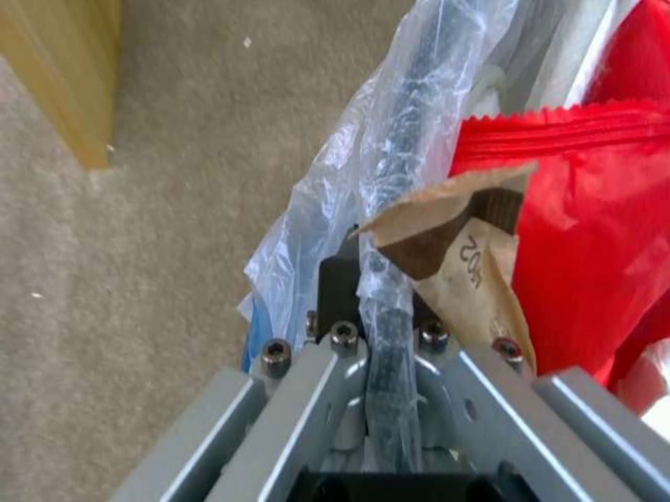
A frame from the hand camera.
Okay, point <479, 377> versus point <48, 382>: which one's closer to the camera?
Point <479, 377>.

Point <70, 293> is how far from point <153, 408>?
12.4 cm.

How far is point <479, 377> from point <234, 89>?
42.8 cm.

